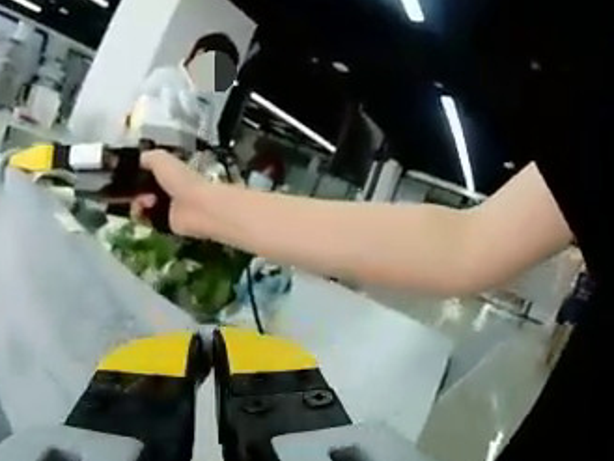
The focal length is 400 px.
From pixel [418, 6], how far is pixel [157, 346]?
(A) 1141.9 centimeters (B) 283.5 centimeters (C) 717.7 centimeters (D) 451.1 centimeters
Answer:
B
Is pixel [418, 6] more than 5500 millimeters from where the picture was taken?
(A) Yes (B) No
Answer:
B
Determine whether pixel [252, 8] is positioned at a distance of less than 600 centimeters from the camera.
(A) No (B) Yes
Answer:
B
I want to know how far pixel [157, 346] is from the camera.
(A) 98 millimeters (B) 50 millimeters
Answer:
A
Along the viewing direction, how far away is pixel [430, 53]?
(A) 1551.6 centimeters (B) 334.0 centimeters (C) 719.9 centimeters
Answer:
B
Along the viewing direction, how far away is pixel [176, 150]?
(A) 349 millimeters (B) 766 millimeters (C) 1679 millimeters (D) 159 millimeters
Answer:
A
